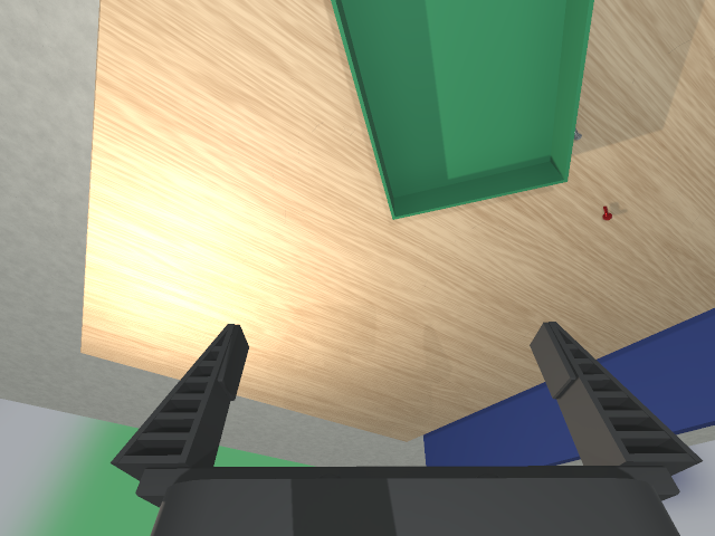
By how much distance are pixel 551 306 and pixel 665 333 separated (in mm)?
288

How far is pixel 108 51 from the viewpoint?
306mm

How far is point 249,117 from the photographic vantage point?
1.126 feet

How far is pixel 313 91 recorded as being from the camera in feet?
1.059

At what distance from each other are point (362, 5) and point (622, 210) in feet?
1.219

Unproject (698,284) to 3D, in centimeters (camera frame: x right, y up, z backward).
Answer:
(49.6, -2.4, -48.6)

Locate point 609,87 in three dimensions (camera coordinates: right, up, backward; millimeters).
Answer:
(234, 168, -311)

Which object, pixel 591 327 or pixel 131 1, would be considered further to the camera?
pixel 591 327

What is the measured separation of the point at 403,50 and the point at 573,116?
15.9 cm

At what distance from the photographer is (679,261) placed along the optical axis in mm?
457

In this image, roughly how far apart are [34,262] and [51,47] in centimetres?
128.4

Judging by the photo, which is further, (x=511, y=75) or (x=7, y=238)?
(x=7, y=238)

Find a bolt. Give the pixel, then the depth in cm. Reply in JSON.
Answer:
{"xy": [607, 213], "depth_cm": 40.0}

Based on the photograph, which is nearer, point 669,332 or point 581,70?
point 581,70

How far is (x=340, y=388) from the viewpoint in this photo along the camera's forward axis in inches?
30.03

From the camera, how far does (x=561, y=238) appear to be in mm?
437

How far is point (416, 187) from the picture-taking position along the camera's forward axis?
389mm

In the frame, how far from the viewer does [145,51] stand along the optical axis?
0.305 metres

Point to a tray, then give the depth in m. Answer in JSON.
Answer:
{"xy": [466, 94], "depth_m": 0.317}
